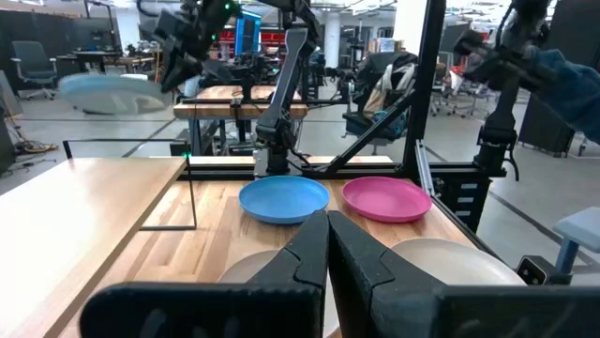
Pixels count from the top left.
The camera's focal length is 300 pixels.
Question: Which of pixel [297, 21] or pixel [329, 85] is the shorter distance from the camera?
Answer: Pixel [297, 21] is nearer.

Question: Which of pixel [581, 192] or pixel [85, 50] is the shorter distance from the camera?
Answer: Pixel [581, 192] is nearer.

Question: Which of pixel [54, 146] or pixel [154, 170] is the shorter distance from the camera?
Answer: Pixel [154, 170] is nearer.

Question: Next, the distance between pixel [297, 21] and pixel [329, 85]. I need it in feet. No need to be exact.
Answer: It comes to 5 feet.

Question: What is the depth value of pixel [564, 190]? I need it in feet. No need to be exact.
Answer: Somewhere near 9 feet.

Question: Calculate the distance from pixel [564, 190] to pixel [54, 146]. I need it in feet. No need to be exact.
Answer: Just about 17 feet.

